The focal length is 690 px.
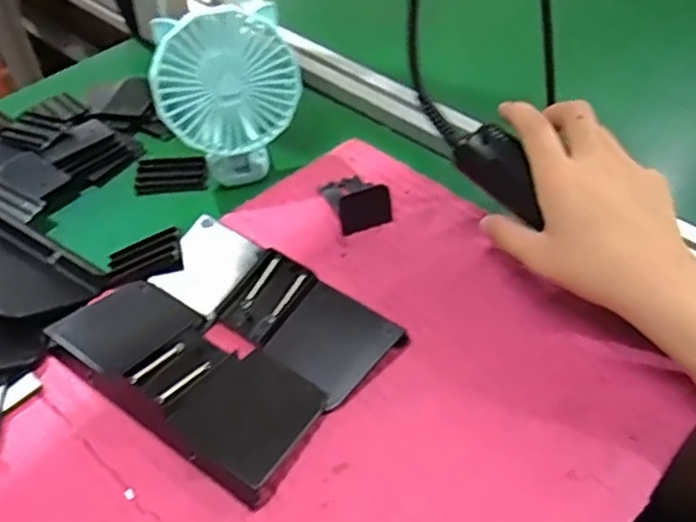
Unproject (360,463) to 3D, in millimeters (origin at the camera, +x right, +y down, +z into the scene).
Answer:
(7, 108, 369)

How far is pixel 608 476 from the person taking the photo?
0.366 metres

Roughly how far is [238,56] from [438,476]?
306 mm

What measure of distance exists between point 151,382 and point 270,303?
0.290 feet

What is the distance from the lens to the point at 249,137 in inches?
19.89

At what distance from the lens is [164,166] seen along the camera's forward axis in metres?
0.547

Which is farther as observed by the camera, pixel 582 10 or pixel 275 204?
pixel 582 10

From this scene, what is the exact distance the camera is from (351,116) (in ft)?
2.020

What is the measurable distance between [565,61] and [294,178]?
0.963m

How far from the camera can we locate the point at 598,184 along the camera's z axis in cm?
38.6

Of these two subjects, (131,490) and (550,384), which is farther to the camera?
(550,384)

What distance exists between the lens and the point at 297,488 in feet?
1.184

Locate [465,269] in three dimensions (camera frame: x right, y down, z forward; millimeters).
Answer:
(79, 6, 466)

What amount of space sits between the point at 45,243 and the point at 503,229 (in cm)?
30.4

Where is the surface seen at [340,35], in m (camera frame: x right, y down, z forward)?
(-0.023, -0.664, 2.038)

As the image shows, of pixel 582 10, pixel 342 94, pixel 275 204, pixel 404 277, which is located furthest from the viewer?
pixel 582 10

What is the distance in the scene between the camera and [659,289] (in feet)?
1.200

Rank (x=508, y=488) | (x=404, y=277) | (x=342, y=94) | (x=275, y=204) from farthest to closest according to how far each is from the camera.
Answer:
(x=342, y=94) > (x=275, y=204) > (x=404, y=277) > (x=508, y=488)

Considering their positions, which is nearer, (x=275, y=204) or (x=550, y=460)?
(x=550, y=460)

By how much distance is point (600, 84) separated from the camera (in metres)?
1.325

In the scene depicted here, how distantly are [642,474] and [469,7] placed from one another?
1268mm

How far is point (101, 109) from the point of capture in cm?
59.2

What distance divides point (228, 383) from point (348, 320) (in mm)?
81
